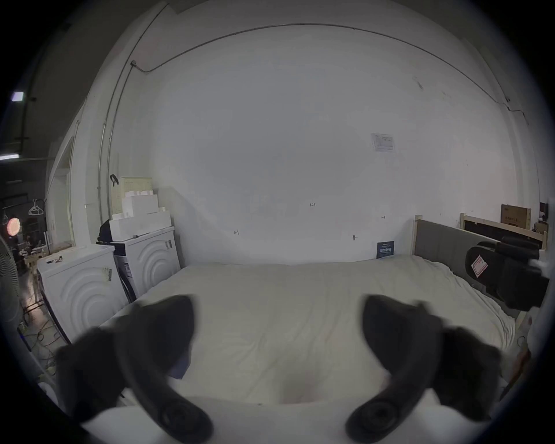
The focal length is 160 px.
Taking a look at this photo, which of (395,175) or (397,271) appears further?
(395,175)

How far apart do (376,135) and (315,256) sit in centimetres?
116.0

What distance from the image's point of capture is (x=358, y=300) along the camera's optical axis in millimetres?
696

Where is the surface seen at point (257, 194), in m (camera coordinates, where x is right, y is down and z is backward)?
(-0.166, -0.230, -1.306)

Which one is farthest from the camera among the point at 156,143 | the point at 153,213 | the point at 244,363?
the point at 156,143

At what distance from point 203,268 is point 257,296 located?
61.5cm

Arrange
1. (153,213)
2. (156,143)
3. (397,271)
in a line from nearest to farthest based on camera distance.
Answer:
1. (397,271)
2. (153,213)
3. (156,143)

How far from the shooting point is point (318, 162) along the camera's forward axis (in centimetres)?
120.8

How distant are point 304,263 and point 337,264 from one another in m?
0.275

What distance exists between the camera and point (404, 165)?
3.618 ft

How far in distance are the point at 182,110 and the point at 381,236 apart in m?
2.268

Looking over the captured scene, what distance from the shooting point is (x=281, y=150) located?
123.0 centimetres

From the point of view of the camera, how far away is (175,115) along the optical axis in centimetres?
127.5

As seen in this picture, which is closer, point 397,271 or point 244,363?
point 244,363

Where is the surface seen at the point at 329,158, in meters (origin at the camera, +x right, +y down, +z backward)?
(0.408, -0.504, -1.191)

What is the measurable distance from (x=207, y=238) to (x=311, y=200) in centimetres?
97.5

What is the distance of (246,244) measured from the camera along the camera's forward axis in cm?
137.4

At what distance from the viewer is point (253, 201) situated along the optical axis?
4.325 feet

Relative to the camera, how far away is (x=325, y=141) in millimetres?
1173

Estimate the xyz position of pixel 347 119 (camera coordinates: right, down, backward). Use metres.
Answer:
(0.574, -0.855, -1.114)

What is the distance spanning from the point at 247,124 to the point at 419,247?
1777mm

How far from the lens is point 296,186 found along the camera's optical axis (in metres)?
1.259

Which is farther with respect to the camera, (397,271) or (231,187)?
(231,187)
